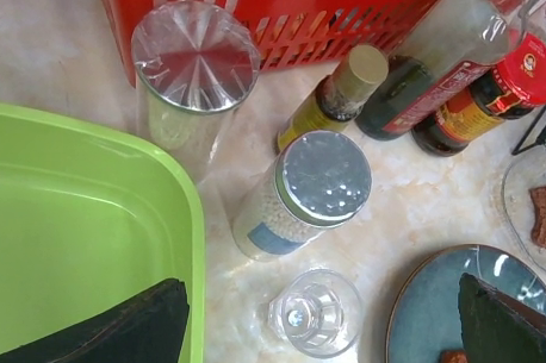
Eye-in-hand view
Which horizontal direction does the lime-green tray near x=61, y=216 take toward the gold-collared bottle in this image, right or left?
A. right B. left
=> A
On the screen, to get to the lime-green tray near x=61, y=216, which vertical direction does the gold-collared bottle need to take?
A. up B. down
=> B
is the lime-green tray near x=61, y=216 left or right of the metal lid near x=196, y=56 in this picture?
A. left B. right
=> A
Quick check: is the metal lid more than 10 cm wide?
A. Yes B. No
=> B
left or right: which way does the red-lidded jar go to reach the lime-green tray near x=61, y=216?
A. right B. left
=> B
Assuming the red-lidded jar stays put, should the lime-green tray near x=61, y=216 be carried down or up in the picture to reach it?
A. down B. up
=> B
